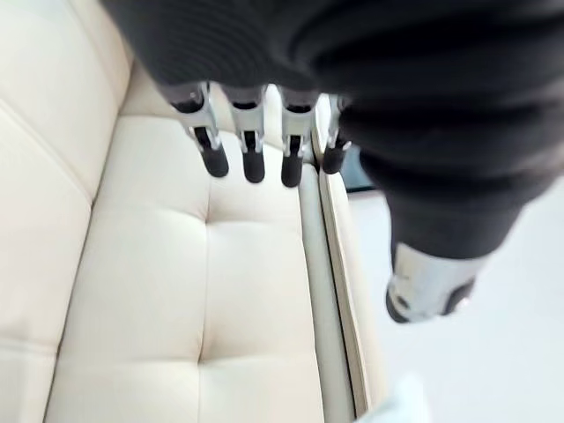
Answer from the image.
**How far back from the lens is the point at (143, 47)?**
About 64 mm from the camera.

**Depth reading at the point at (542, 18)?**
35 mm or so.

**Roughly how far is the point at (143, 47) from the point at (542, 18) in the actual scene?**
My estimate is 77 mm.

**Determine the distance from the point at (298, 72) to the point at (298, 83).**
3 mm

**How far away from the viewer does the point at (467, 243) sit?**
About 64 mm from the camera.

